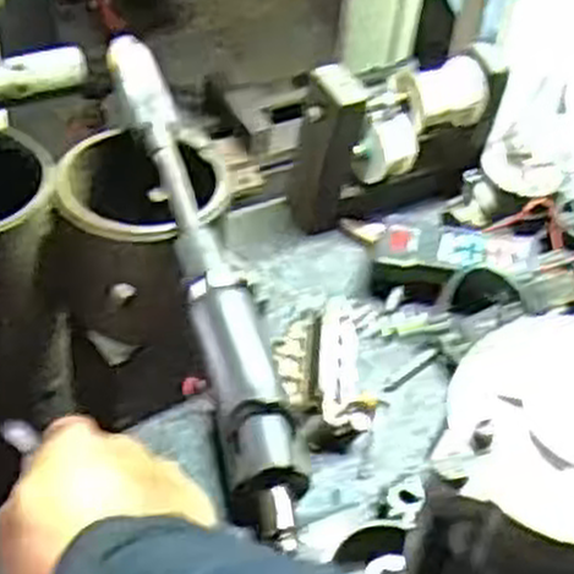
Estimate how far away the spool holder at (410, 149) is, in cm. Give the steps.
Edges: (298, 132), (490, 132)
Real size across the line of sight ≈ 15.2 cm
Size in pixels = 490 - 298 = 192 px
Focal length ≈ 960 px
Distance = focal length × real size / size in pixels = 960 × 15.2 / 192 = 76.0 cm
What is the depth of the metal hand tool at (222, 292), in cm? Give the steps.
Edges: (147, 45), (283, 550)
Real size across the line of sight ≈ 23.8 cm
Size in pixels = √((283 - 147)² + (550 - 45)²) = 523 px
Distance = focal length × real size / size in pixels = 960 × 23.8 / 523 = 43.7 cm
